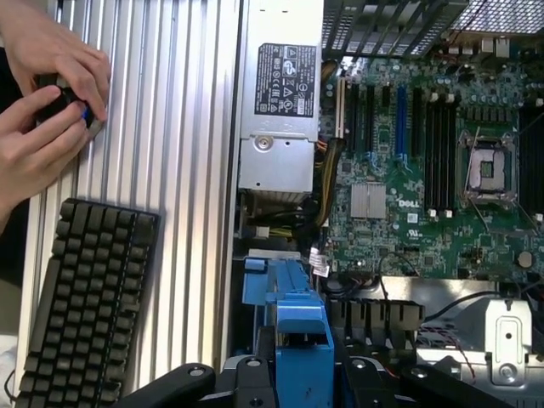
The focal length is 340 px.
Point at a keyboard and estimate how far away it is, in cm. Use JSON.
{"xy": [82, 336], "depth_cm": 39.8}
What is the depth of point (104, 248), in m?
0.403
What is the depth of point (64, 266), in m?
0.405
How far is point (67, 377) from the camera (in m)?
0.397
